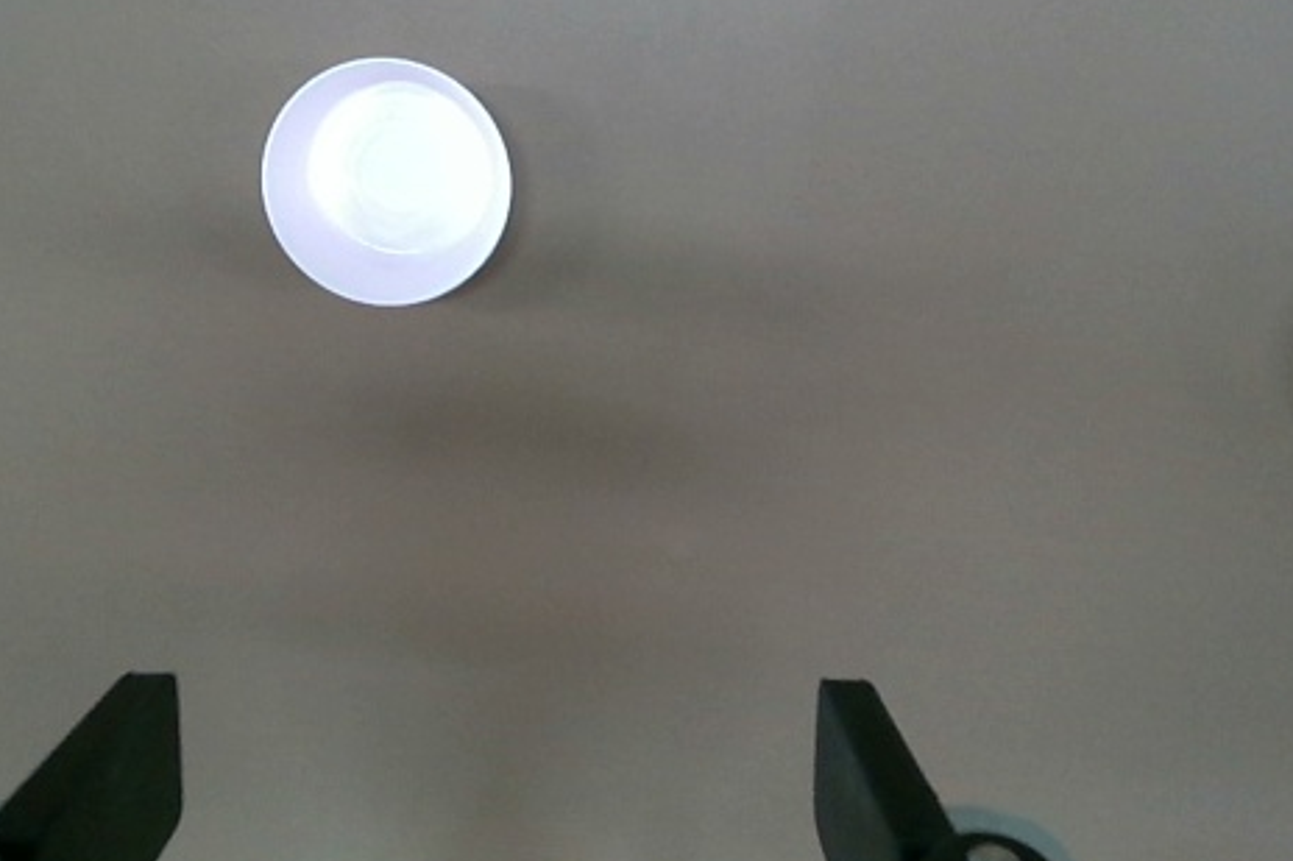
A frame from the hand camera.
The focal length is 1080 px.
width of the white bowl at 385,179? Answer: Probably around 12.4 cm.
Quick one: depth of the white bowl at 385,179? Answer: 55.6 cm from the camera.
